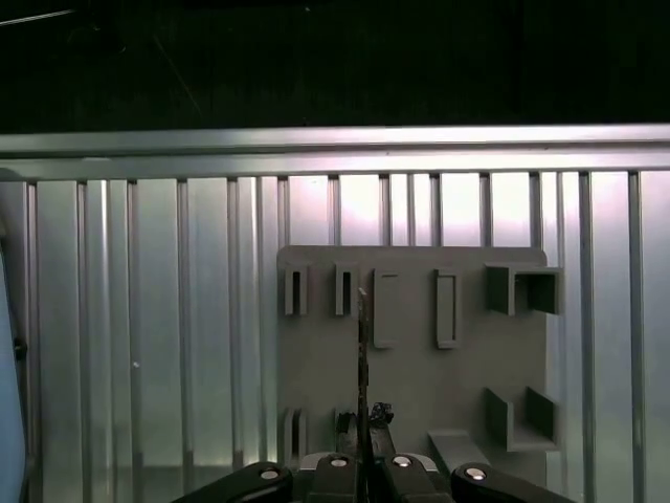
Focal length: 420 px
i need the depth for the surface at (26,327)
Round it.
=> 32 cm
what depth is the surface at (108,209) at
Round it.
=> 32 cm
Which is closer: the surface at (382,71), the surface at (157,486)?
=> The surface at (157,486)
